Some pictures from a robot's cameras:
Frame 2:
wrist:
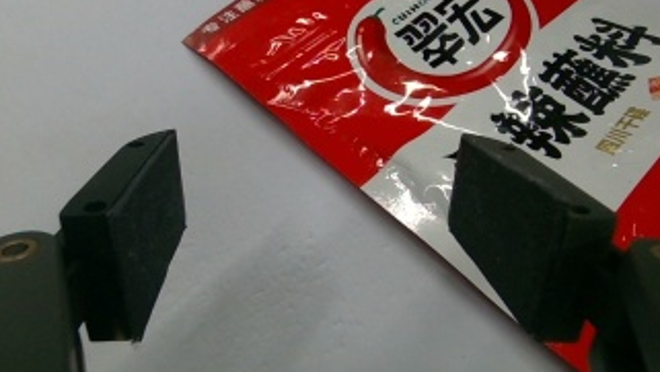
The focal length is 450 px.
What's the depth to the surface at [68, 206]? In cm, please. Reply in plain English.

The depth of the surface at [68, 206] is 7.0 cm.

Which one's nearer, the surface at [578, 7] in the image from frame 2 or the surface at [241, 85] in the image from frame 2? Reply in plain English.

Between the surface at [578, 7] in the image from frame 2 and the surface at [241, 85] in the image from frame 2, the one closer to the camera is the surface at [241, 85] in the image from frame 2.

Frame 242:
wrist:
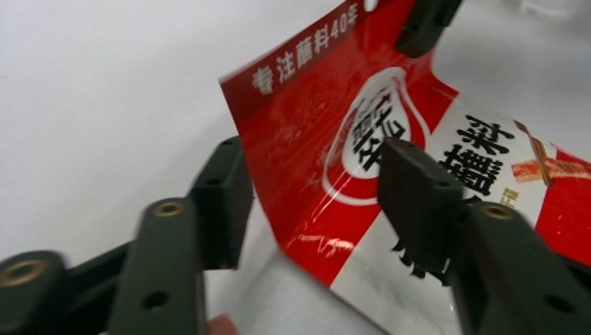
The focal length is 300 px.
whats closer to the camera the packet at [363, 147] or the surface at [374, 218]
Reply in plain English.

From the camera's viewpoint, the closer of the packet at [363, 147] and the surface at [374, 218] is the surface at [374, 218].

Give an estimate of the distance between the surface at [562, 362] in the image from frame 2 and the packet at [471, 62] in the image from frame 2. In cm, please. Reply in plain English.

A string stretched from the surface at [562, 362] in the image from frame 2 to the packet at [471, 62] in the image from frame 2 would measure 10.7 cm.

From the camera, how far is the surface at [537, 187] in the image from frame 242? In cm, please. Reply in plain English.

The surface at [537, 187] in the image from frame 242 lies at roughly 14.7 cm from the camera.

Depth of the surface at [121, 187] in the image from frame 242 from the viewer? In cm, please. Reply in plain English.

The picture puts the surface at [121, 187] in the image from frame 242 at a depth of 14.3 cm.

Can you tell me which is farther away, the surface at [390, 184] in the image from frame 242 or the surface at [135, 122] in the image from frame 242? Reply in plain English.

Between the surface at [390, 184] in the image from frame 242 and the surface at [135, 122] in the image from frame 242, the greater distance from the camera belongs to the surface at [135, 122] in the image from frame 242.

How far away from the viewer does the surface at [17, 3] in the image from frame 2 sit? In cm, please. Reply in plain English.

From where the picture was taken, the surface at [17, 3] in the image from frame 2 is about 18.9 cm away.

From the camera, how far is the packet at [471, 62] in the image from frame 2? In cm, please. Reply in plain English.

The depth at the packet at [471, 62] in the image from frame 2 is 17.6 cm.

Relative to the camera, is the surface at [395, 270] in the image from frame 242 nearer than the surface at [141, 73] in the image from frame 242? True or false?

True

